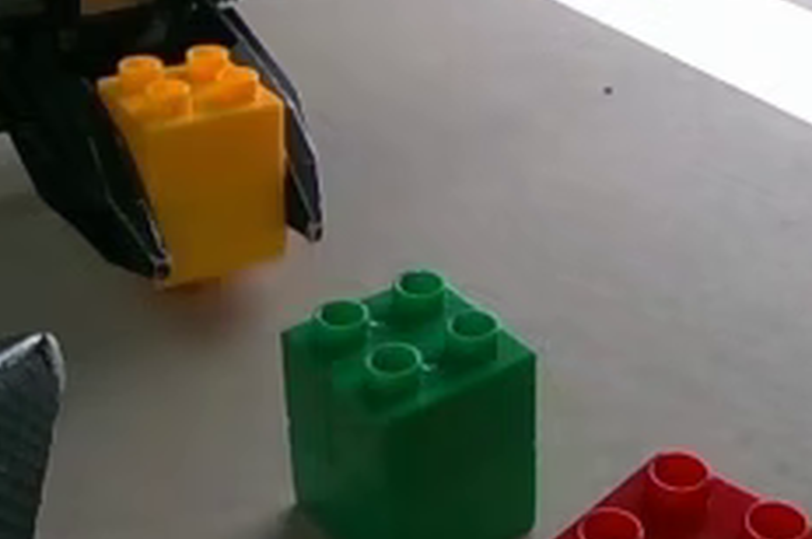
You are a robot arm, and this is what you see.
Whats the length of the yellow cube located at (201,124)
4.6 centimetres.

Report the depth value at the yellow cube located at (201,124).
28.2 centimetres.

Do you know how wide the yellow cube located at (201,124) is?
3.0 centimetres.

The yellow cube located at (201,124) to the green cube located at (411,386), how far?
9.0 centimetres.

